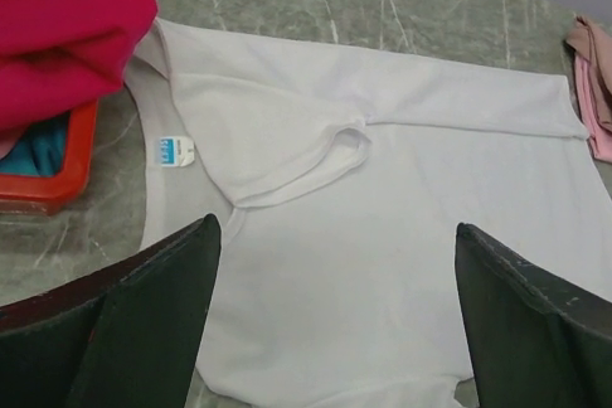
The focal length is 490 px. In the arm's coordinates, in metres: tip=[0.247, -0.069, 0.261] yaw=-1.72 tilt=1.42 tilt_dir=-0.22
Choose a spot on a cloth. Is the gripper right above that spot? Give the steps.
Cloth: at (350, 156)
Where the gripper would land: (182, 355)
Error right in the image ≈ 0.124 m
Error up in the image ≈ 0.197 m
Image right, in the arm's axes = (cos(yaw), sin(yaw)) = (cos(-1.72), sin(-1.72)) = (-0.149, -0.989)
Image up, in the arm's axes = (-sin(yaw), cos(yaw)) = (0.989, -0.149)
Move = error right * image right + error up * image up = 0.124 * (-0.149, -0.989) + 0.197 * (0.989, -0.149) = (0.176, -0.152) m
Goal = tip + move = (0.247, -0.069) + (0.176, -0.152) = (0.423, -0.221) m
Distance to move = sqrt(0.176^2 + (-0.152)^2) = 0.233 m
Lined up (within 0.02 m)? 0.233 >= 0.02, so no
